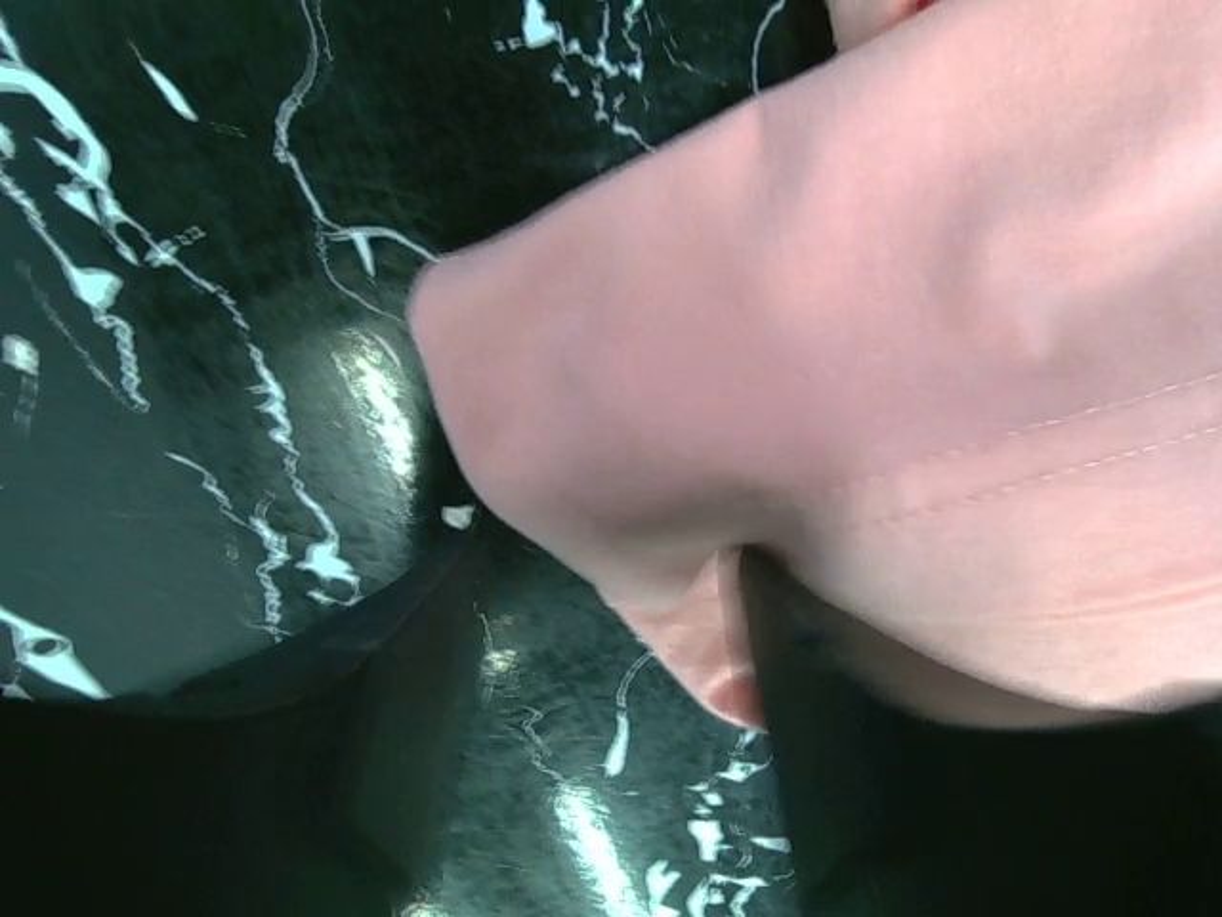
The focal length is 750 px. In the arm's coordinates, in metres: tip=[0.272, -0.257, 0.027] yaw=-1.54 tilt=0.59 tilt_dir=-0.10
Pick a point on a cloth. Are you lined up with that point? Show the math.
Cloth: at (884, 333)
Going straight down, the gripper lands at: (604, 562)
Offset right in the picture ≈ 0.039 m
Offset up in the picture ≈ 0.049 m
Picture right, in the arm's axes = (cos(yaw), sin(yaw)) = (cos(-1.54), sin(-1.54)) = (0.031, -1.000)
Picture up, in the arm's axes = (-sin(yaw), cos(yaw)) = (1.000, 0.031)
Move = offset right · picture right + offset up · picture up = 0.039 · (0.031, -1.000) + 0.049 · (1.000, 0.031) = (0.050, -0.037) m
Goal = tip + move = (0.272, -0.257) + (0.050, -0.037) = (0.322, -0.294) m
Distance to move = √(0.050² + (-0.037)²) = 0.062 m
Lined up (within 0.02 m)? 0.062 ≥ 0.02, so no
